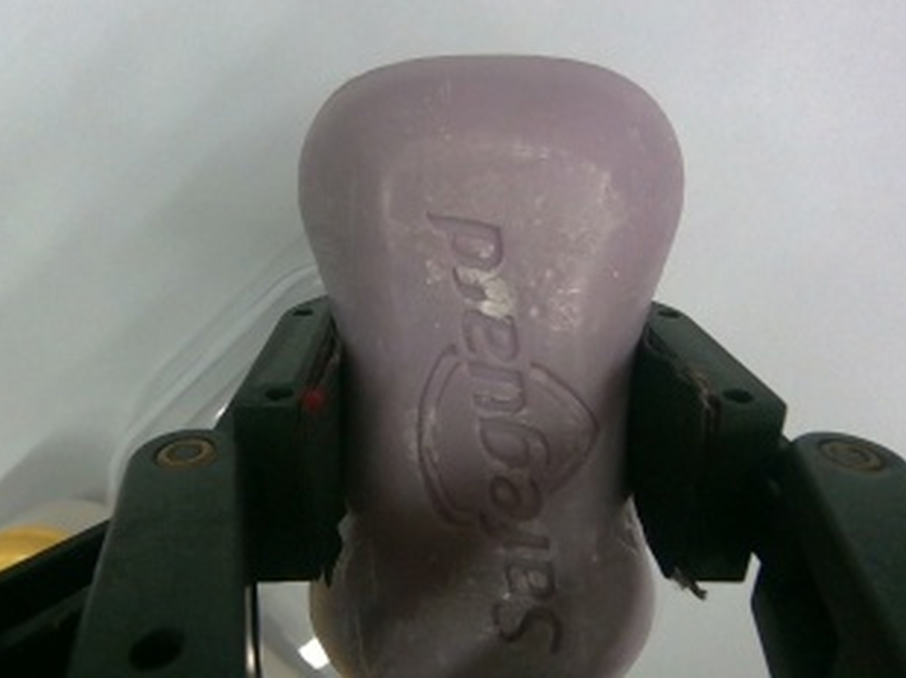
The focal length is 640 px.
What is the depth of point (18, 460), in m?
0.178
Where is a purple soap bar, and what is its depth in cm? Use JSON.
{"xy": [492, 168], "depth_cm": 7.5}
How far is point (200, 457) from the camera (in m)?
0.070
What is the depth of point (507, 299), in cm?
7.7
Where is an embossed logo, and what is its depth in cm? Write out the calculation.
Pixel: (509, 425)
Edge pixels: (418, 428), (596, 438)
Apparent size = √((596 − 418)² + (438 − 428)²) = 178 px
Real size ≈ 2.3 cm
Depth = focal length × real size / apparent size = 640 × 2.3 / 178 = 8.3 cm
